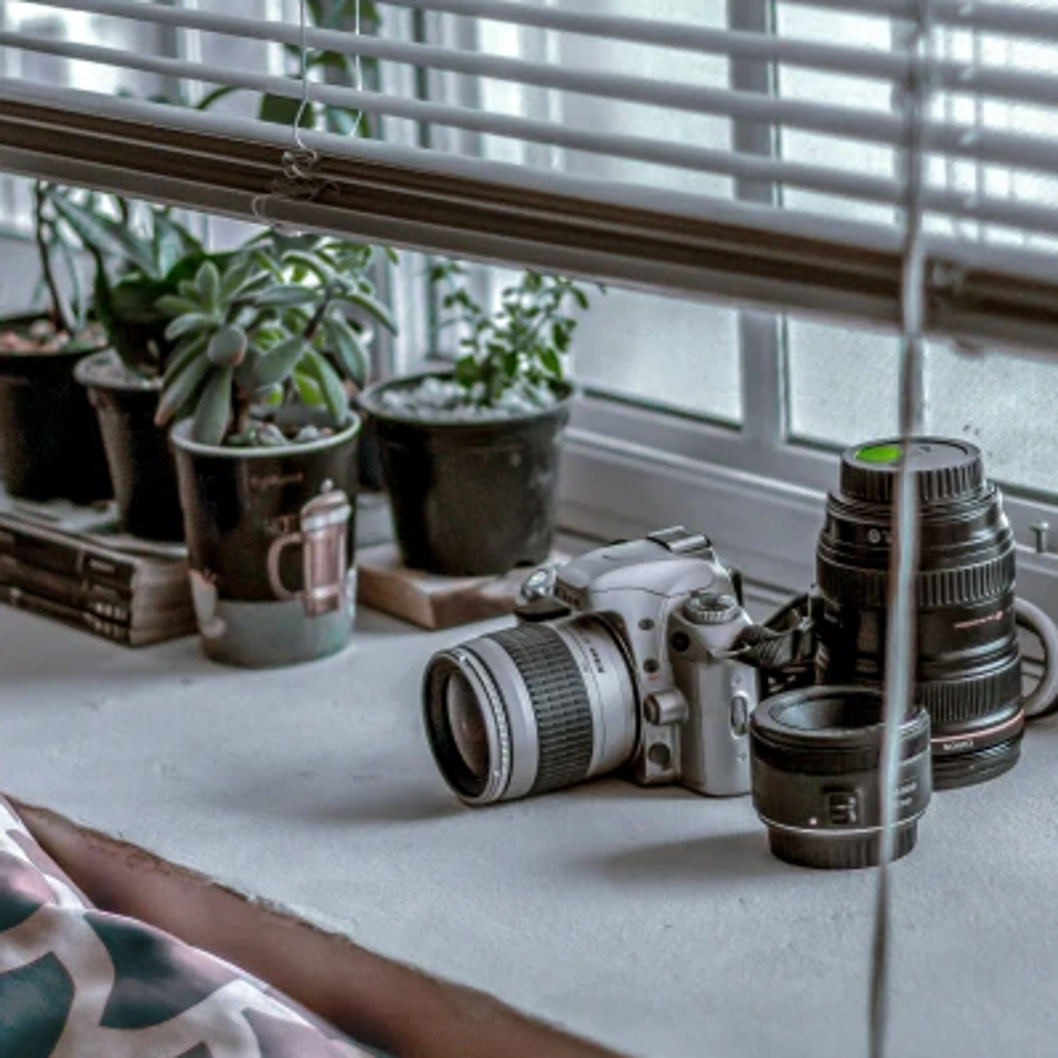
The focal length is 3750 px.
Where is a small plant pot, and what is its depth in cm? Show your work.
Location: (272, 546)
Edges: (267, 450), (275, 665)
Span in pixels = √((275 − 267)² + (665 − 450)²) = 215 px
Physical span ≈ 9.5 cm
Distance = focal length × physical span ÷ span in pixels = 3750 × 9.5 ÷ 215 = 165.7 cm
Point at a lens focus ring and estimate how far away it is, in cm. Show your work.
Location: (926, 580)
Edges: (817, 578), (1014, 583)
Span in pixels = √((1014 − 817)² + (583 − 578)²) = 197 px
Physical span ≈ 7.7 cm
Distance = focal length × physical span ÷ span in pixels = 3750 × 7.7 ÷ 197 = 146.6 cm
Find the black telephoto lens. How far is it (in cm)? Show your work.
Location: (942, 599)
Edges: (881, 442), (982, 780)
Span in pixels = √((982 − 881)² + (780 − 442)²) = 353 px
Physical span ≈ 13.9 cm
Distance = focal length × physical span ÷ span in pixels = 3750 × 13.9 ÷ 353 = 147.7 cm
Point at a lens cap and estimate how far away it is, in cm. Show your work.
Location: (921, 463)
Edges: (841, 471), (984, 469)
Span in pixels = √((984 − 841)² + (471 − 469)²) = 143 px
Physical span ≈ 5.7 cm
Distance = focal length × physical span ÷ span in pixels = 3750 × 5.7 ÷ 143 = 149.5 cm
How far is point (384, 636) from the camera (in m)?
1.709
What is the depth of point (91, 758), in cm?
160.0
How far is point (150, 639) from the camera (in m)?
1.725
